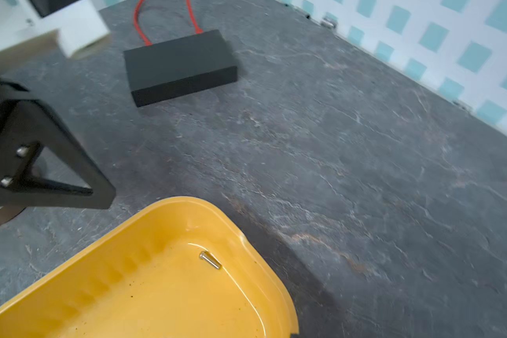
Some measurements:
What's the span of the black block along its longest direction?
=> 15.9 centimeters
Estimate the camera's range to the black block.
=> 39.6 centimeters
